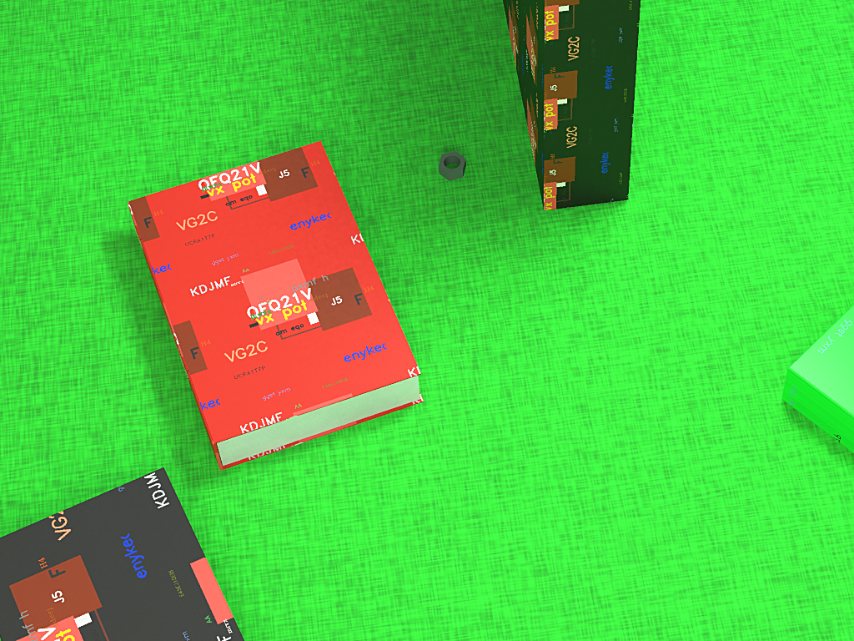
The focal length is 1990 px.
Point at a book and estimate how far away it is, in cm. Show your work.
Pixel: (274, 305)
Edge pixels: (173, 337), (374, 266)
Size in the image = √((374 - 173)² + (337 - 266)²) = 213 px
Real size ≈ 12.9 cm
Distance = focal length × real size / size in the image = 1990 × 12.9 / 213 = 120.5 cm
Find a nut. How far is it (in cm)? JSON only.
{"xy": [452, 159], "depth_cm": 129.0}
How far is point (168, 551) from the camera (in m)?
1.112
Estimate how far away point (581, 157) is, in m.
1.227
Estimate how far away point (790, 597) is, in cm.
111.5
